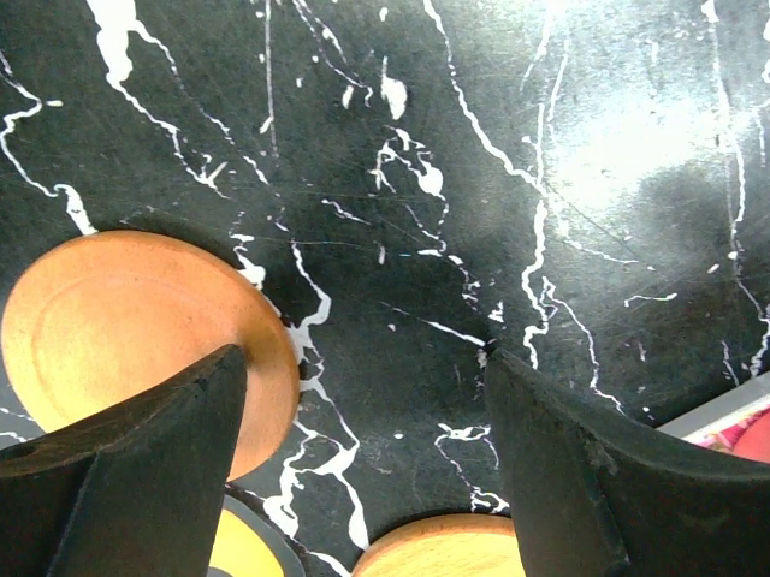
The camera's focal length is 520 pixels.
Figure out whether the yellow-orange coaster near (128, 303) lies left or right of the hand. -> Left
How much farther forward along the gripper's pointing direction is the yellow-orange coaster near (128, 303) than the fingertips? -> Around 0.009 m
